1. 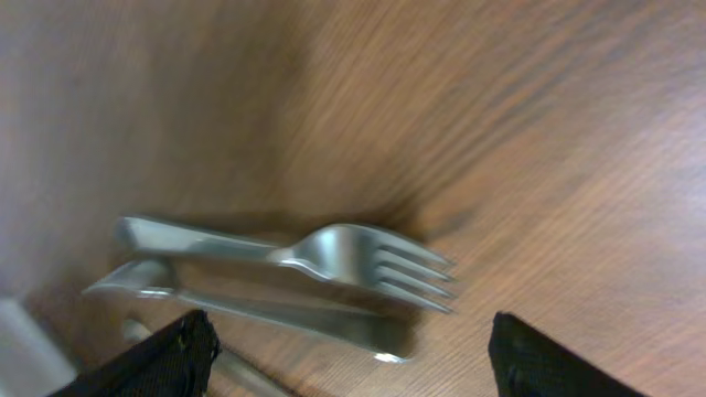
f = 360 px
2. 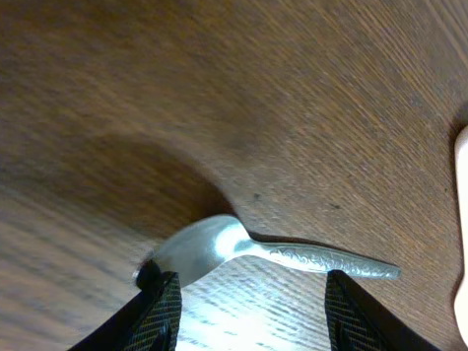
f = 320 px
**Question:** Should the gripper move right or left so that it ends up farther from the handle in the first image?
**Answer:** right

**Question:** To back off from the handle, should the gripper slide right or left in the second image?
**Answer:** left

